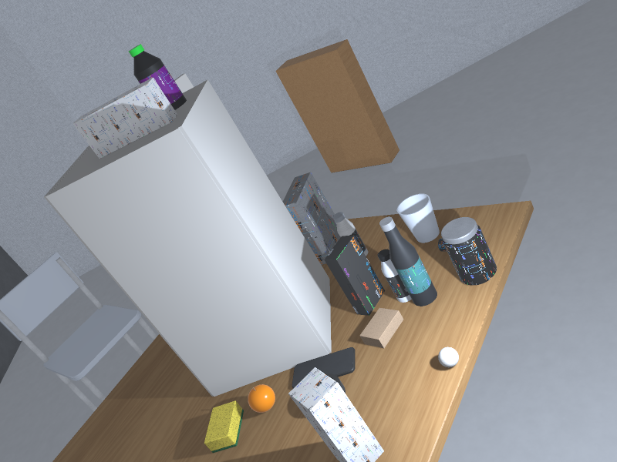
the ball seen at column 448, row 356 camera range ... 3.7 ft
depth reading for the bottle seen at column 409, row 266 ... 4.2 ft
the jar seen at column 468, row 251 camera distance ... 4.1 ft
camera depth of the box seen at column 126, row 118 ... 3.8 ft
